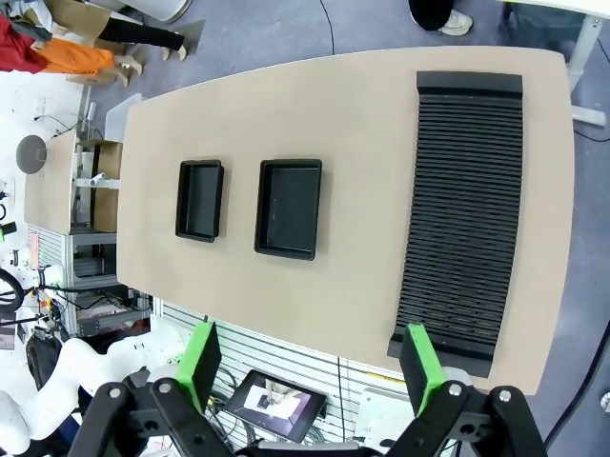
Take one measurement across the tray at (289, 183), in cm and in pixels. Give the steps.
True size ≈ 18.9 cm
Edges: (284, 256), (291, 159)
Apparent size = sqrt((291 - 284)^2 + (256 - 159)^2) = 97 px
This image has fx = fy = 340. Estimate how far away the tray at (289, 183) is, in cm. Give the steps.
Distance = focal length * true size / apparent size = 340 * 18.9 / 97 = 66.2 cm
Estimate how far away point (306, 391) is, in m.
0.829
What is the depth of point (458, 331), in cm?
50.4
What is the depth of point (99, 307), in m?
2.159
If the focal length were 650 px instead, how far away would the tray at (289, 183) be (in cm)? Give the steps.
Distance = focal length * true size / apparent size = 650 * 18.9 / 97 = 126.6 cm
